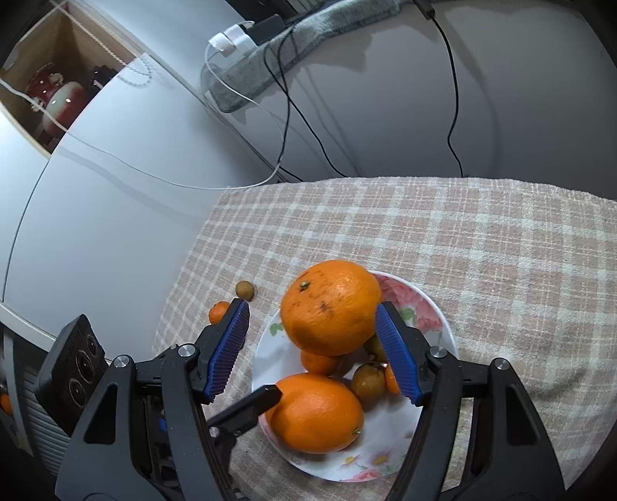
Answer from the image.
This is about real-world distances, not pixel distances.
Operator: I want to know how far the spot at pixel (x=359, y=142) is from the spot at pixel (x=240, y=337).
Robot: 42.1 centimeters
Operator: farther from camera: the spot at pixel (x=240, y=337) than the spot at pixel (x=272, y=67)? Reply YES or NO.
Robot: NO
Operator: How far does the camera sit from the spot at pixel (x=386, y=88)?
Robot: 28.5 centimeters
Operator: Tell me how far into the scene the spot at pixel (x=359, y=142) sits, measured from the camera.
Robot: 42.2 centimeters
Operator: The spot at pixel (x=489, y=292) is it farther from camera than the spot at pixel (x=498, y=160)? Reply YES or NO.
Robot: NO
Operator: What's the z-distance of the spot at pixel (x=311, y=258) from the camera?
Robot: 27.7 centimeters
